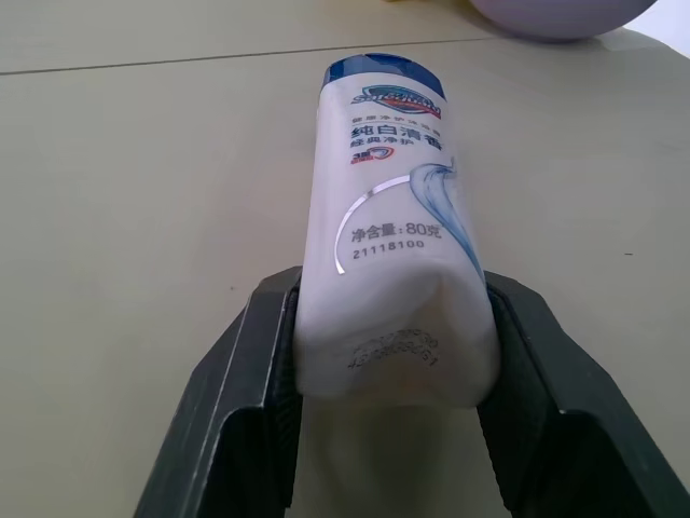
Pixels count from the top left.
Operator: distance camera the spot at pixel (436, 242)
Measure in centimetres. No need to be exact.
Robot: Roughly 7 centimetres
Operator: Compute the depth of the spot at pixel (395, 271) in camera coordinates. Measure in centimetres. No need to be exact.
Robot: Roughly 6 centimetres
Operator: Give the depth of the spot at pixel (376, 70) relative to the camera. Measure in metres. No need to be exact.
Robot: Roughly 0.12 metres
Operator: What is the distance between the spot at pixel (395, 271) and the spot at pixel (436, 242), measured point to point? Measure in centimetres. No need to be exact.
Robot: Roughly 1 centimetre
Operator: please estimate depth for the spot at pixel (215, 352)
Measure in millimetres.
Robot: Roughly 64 millimetres
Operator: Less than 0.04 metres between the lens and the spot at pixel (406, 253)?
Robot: Nope
